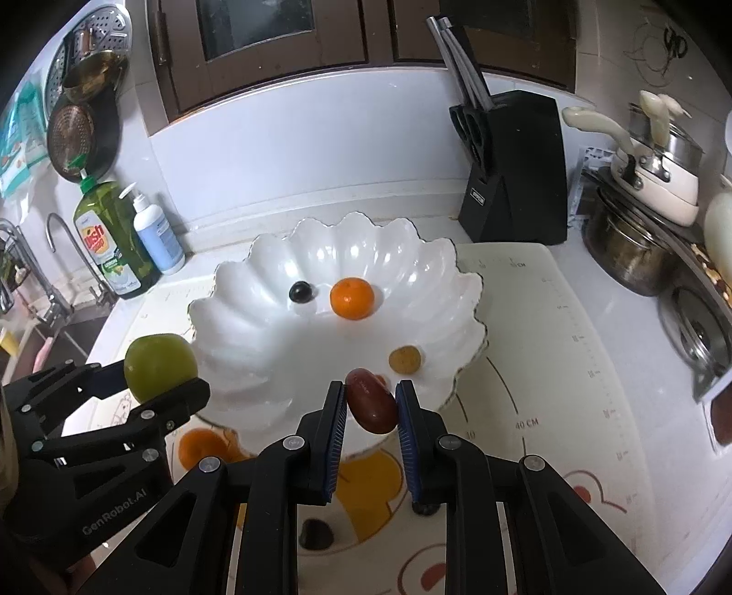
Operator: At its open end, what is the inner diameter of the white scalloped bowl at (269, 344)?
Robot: Roughly 26 cm
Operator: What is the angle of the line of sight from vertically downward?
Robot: Roughly 45 degrees
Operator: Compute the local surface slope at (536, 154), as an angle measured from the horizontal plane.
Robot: Roughly 89 degrees
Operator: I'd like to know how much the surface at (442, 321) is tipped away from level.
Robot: Roughly 52 degrees
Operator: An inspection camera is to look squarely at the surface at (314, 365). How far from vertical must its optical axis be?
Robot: Roughly 1 degree
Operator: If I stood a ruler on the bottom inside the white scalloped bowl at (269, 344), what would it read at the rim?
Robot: Roughly 6 cm
